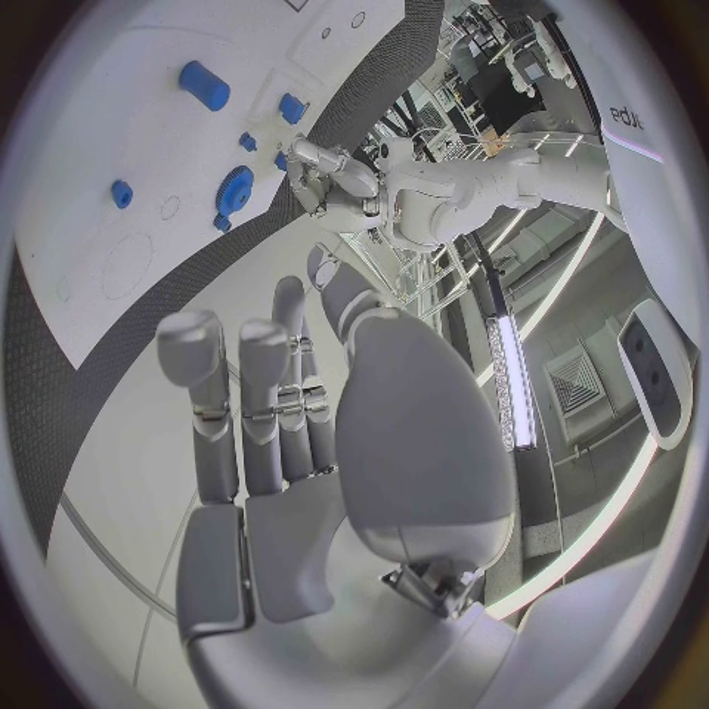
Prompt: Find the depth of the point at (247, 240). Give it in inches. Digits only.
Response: 16.2

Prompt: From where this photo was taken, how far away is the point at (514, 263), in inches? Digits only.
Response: 110.8

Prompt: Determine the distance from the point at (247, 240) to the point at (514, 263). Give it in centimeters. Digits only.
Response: 428.1

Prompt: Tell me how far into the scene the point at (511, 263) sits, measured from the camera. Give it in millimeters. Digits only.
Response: 2899

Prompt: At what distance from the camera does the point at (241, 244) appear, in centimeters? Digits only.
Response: 39.7

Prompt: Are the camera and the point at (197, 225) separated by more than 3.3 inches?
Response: yes

